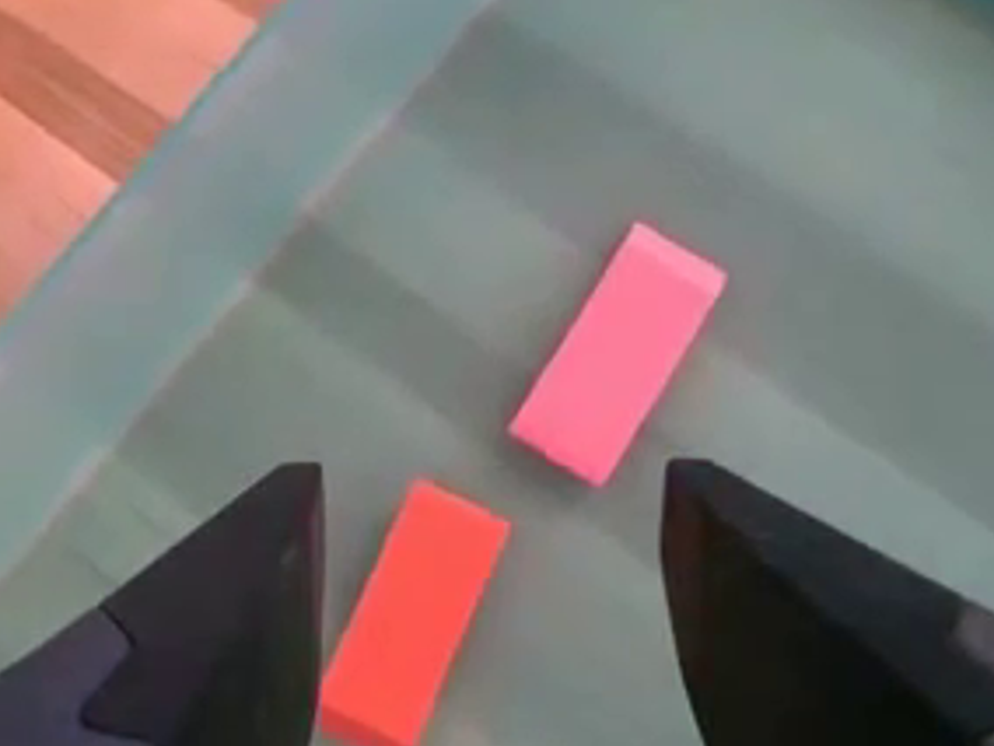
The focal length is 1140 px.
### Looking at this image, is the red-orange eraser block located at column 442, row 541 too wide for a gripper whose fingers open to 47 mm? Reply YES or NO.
NO

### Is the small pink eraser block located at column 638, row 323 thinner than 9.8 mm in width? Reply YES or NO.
NO

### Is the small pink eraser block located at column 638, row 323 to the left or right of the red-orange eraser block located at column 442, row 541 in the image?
right

